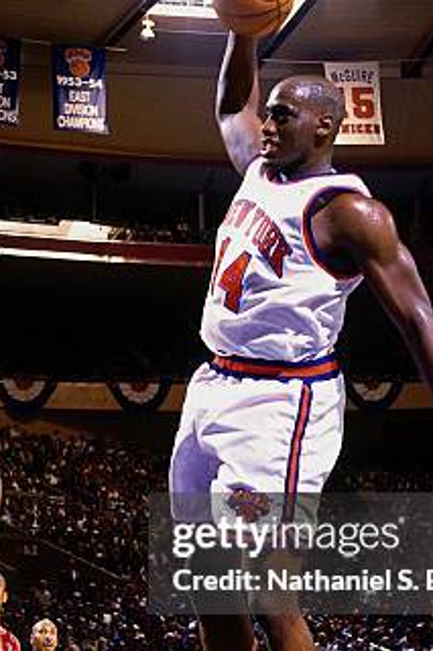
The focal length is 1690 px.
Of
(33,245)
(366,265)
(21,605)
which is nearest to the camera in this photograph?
(366,265)

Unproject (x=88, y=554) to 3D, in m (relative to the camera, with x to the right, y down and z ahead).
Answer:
(-1.92, 3.42, 25.21)

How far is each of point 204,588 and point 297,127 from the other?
3.76ft

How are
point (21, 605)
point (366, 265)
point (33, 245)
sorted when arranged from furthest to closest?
point (33, 245) → point (21, 605) → point (366, 265)

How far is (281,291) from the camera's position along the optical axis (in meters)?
4.03

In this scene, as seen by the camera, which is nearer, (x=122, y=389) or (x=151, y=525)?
(x=151, y=525)

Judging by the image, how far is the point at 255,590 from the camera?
3.95 metres

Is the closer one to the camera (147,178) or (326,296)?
(326,296)

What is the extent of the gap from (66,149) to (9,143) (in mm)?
947

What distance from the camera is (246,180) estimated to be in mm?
4301

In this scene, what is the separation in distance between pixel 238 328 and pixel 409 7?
904 inches

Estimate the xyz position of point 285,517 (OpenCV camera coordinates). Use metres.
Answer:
(0.16, 0.45, 3.97)

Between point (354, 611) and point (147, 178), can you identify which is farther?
point (147, 178)

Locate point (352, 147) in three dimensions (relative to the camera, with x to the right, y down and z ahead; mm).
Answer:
(2257, -2947, 27926)

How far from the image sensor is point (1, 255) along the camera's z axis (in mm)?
27185

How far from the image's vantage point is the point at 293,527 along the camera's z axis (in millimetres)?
3967

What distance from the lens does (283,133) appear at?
13.5 ft

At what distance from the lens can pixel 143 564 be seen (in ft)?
84.4

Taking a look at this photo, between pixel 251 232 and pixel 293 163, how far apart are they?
207mm

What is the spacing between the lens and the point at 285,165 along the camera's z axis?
4151 millimetres

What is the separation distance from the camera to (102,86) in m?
27.3

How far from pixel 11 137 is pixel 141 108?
7.54 feet

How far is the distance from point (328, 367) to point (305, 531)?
407mm
